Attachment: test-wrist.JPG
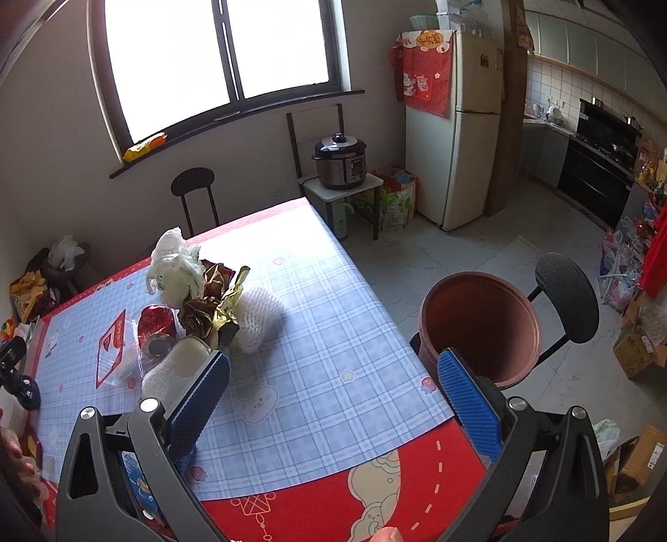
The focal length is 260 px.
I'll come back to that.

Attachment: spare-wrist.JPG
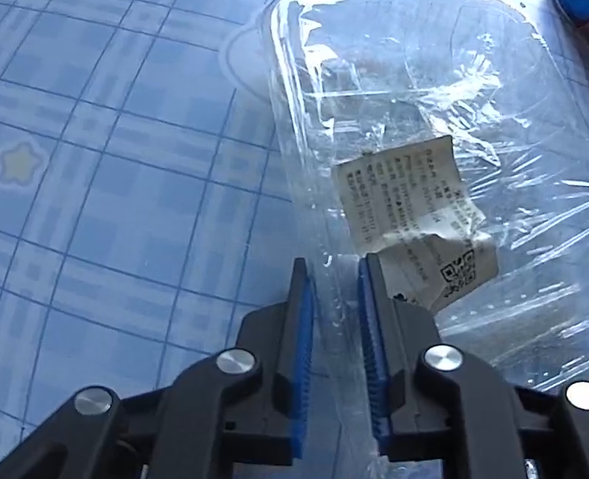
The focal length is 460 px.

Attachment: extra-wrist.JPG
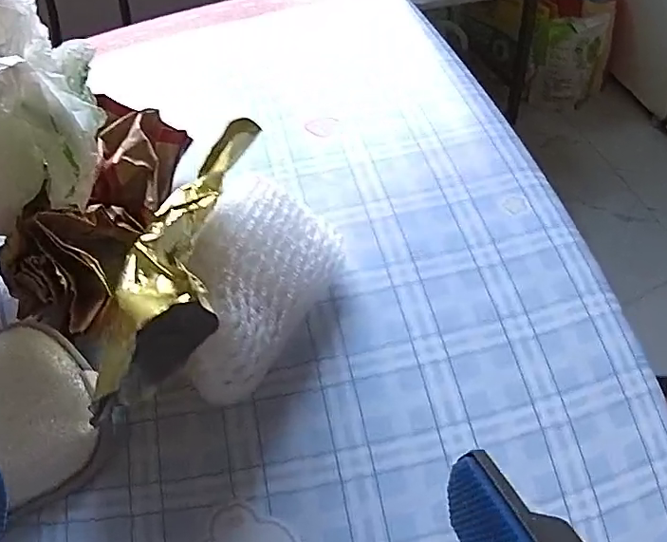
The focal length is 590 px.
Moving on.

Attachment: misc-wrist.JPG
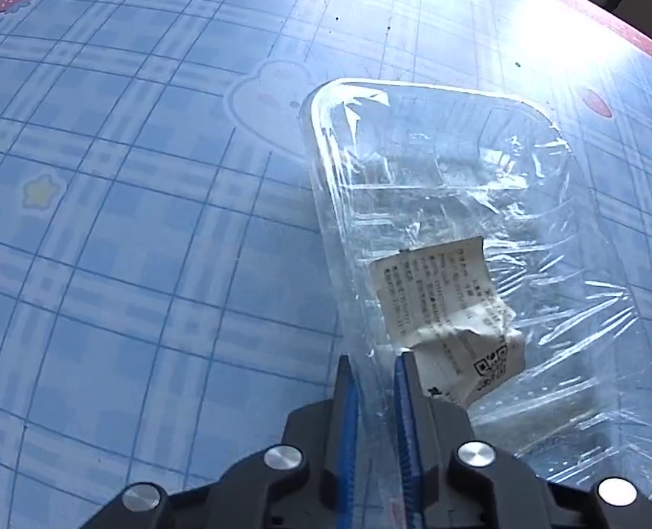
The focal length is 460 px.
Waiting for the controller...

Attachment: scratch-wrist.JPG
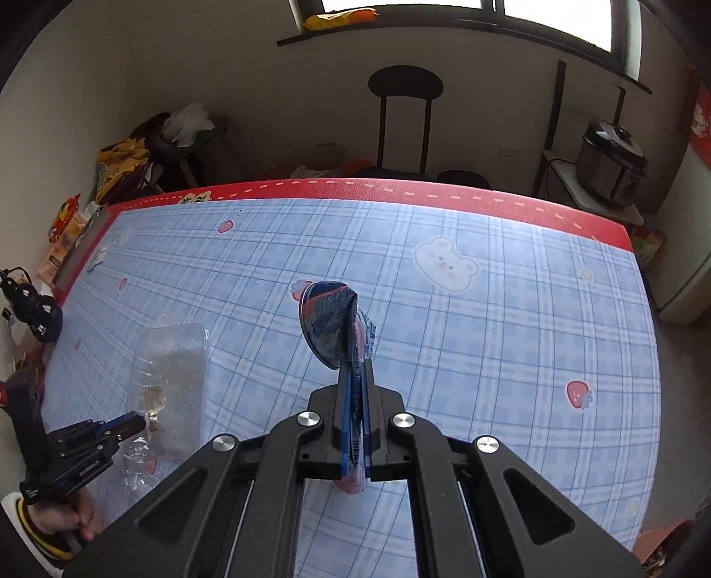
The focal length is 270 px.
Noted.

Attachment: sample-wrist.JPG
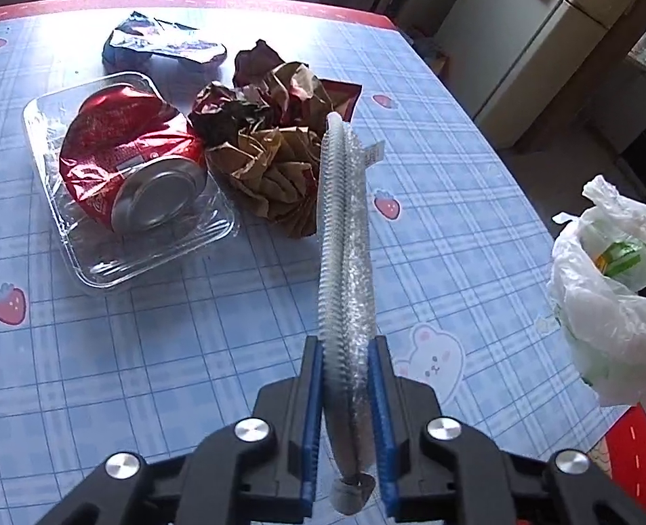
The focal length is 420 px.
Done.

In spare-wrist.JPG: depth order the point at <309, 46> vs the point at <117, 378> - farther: the point at <309, 46>
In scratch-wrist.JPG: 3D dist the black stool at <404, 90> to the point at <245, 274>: 776 millimetres
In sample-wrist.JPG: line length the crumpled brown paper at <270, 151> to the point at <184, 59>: 167 millimetres
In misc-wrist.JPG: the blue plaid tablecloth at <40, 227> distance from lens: 133 millimetres
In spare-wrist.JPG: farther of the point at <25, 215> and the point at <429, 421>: the point at <25, 215>
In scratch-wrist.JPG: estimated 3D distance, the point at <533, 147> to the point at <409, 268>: 1136 millimetres
